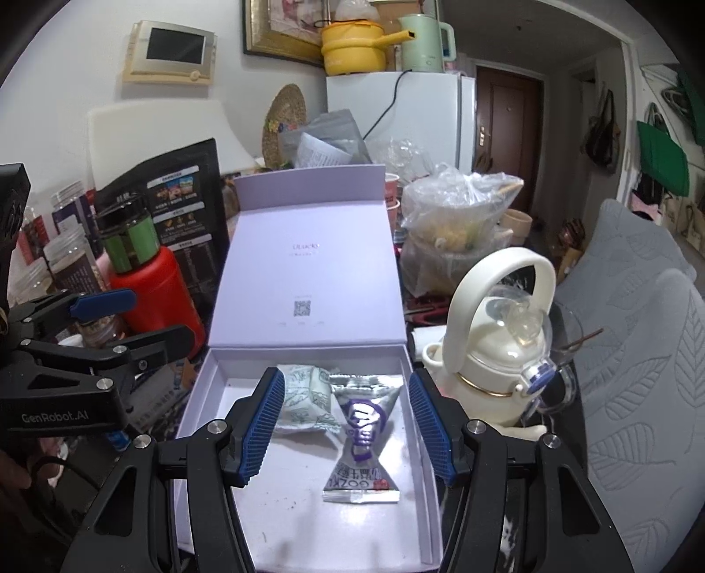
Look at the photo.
Give the depth of the point at (128, 251) relative to the camera. A rough figure will do. Answer: 23 centimetres
Give the depth of the point at (406, 150) relative to the camera. A rough figure will do. Answer: 57 centimetres
Give the depth of the point at (241, 286) relative to the camera. A rough figure will do. Answer: 32 centimetres
Give the depth of the point at (370, 67) relative to the camera. A rough figure will do. Answer: 65 centimetres
Give the depth of the point at (490, 146) relative to the camera. A rough figure will do. Answer: 274 centimetres
Give the depth of the point at (185, 341) relative to the camera. A rough figure will do. Answer: 13 centimetres
Work out how far the point at (210, 93) is from the camera's viewpoint. A rough figure will do. Answer: 44 centimetres
Give an estimate of the distance between the point at (370, 67) and the point at (406, 150). A rough figure will do. Answer: 43 centimetres
